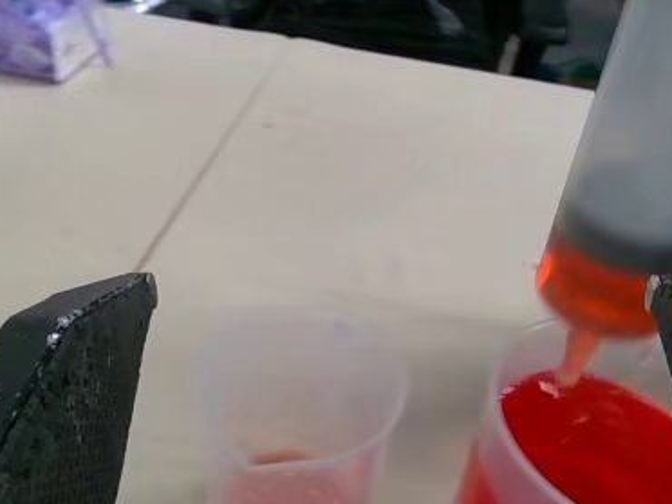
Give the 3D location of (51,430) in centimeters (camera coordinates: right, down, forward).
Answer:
(-2.7, 1.7, 6.8)

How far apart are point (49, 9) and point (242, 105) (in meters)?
0.178

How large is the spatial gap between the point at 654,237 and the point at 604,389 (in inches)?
3.06

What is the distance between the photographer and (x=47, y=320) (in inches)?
2.96

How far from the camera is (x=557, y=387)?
10.10 inches

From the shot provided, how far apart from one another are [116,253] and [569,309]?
0.294 meters

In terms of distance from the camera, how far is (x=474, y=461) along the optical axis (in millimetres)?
232

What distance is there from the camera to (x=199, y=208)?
478 mm

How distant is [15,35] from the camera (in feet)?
1.903

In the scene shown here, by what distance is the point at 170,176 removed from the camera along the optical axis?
20.00 inches

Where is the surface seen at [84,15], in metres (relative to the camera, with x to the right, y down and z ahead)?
(-0.223, -0.209, 0.624)

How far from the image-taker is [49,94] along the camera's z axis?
0.587m

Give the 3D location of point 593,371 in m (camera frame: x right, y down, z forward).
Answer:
(0.093, 0.043, 0.256)

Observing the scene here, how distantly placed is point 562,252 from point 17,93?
51.1cm

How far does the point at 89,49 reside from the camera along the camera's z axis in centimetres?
64.0

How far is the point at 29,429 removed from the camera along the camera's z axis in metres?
0.064
